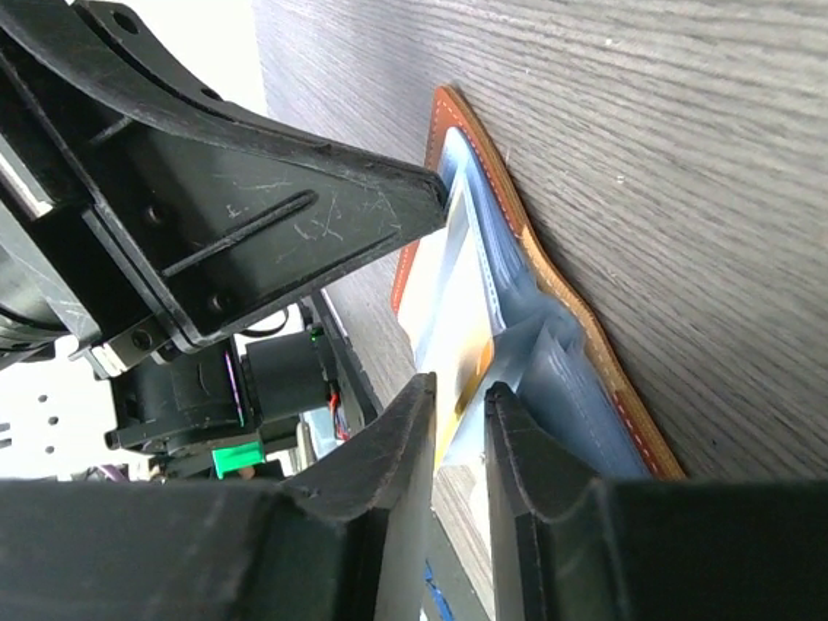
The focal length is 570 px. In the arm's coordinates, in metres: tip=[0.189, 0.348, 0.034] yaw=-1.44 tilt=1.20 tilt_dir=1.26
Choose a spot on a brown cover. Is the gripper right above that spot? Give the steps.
Brown cover: pixel (452, 111)
Spot straight below the gripper: (462, 389)
Gap right in the image ≈ -0.037 m
Gap up in the image ≈ 0.064 m
Image right, in the arm's axes = (cos(yaw), sin(yaw)) = (cos(-1.44), sin(-1.44)) = (0.130, -0.991)
Image up, in the arm's axes = (-sin(yaw), cos(yaw)) = (0.991, 0.130)
Move = gap right * image right + gap up * image up = -0.037 * (0.130, -0.991) + 0.064 * (0.991, 0.130) = (0.059, 0.045) m
Target = tip + move = (0.189, 0.348) + (0.059, 0.045) = (0.248, 0.393) m
Length of the move = sqrt(0.059^2 + 0.045^2) = 0.074 m
Lined up (within 0.02 m)? 0.074 >= 0.02, so no
